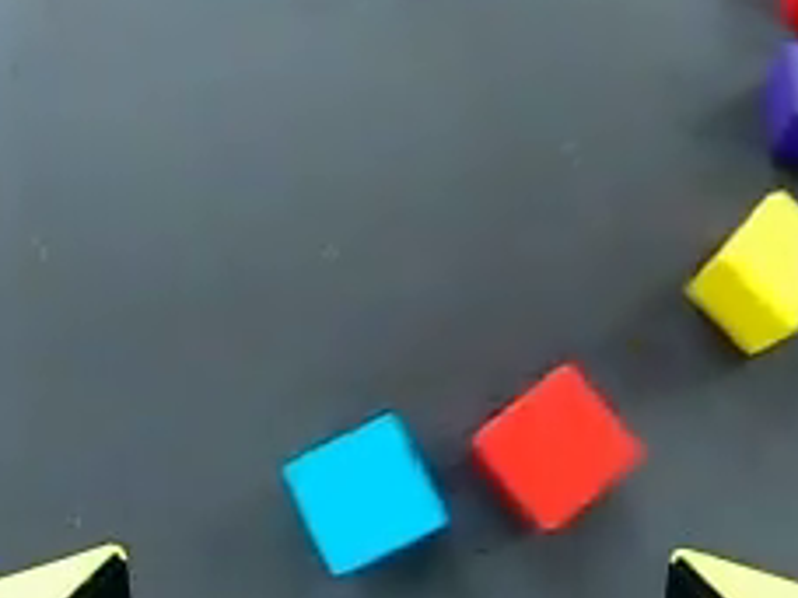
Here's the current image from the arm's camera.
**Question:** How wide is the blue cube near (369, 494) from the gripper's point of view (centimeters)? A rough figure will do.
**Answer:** approx. 3 centimeters

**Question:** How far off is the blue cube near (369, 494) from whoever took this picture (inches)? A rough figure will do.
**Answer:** approx. 7 inches

